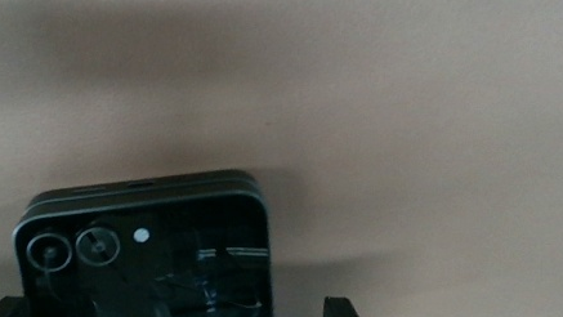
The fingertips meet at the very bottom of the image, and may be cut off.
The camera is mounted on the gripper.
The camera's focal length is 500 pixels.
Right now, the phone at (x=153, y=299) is 0.022m from the gripper tips.
